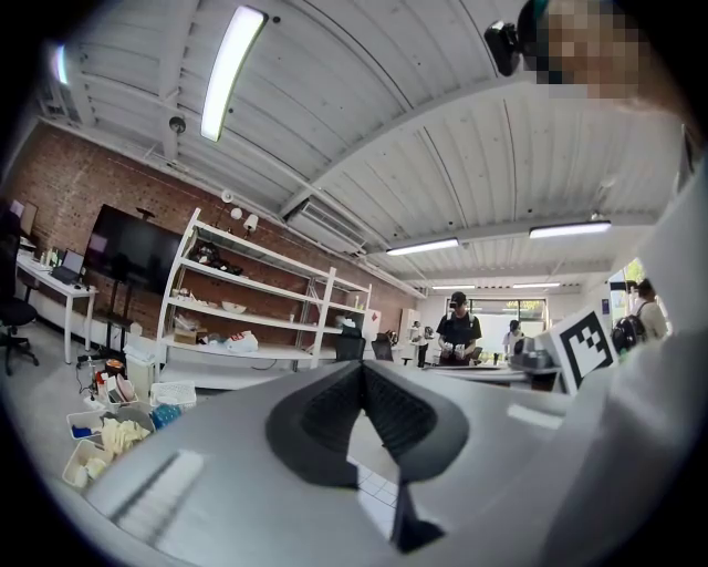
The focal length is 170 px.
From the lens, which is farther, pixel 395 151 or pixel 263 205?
pixel 263 205

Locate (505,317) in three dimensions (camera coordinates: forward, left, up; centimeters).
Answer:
(427.1, -476.4, -110.3)

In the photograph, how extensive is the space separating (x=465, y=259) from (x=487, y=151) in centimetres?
260.3

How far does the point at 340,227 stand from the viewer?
261.9 cm

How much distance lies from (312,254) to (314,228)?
23.28 inches

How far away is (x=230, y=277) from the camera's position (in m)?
1.567

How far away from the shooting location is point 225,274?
4.984ft

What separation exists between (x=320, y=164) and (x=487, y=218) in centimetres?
232.0

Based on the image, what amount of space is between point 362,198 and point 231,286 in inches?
87.37

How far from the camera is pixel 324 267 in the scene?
3.265 m

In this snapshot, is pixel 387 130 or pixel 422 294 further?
pixel 422 294

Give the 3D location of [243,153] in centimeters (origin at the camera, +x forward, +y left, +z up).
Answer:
(151.9, 139.0, 160.3)

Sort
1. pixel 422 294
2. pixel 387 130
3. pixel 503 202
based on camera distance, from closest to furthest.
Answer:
pixel 387 130 < pixel 503 202 < pixel 422 294

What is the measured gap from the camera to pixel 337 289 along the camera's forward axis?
3459 millimetres

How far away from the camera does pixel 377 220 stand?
2.636 m

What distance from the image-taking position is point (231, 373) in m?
1.742

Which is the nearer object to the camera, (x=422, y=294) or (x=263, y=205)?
(x=263, y=205)

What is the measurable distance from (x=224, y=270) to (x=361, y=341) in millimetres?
2100

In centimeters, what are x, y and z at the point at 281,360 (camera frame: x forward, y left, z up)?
(247.3, 123.5, -127.8)

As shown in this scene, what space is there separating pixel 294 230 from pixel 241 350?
1.969m

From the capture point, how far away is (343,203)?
7.665ft

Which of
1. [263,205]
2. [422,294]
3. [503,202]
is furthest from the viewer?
[422,294]

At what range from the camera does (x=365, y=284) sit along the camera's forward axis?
4.129m
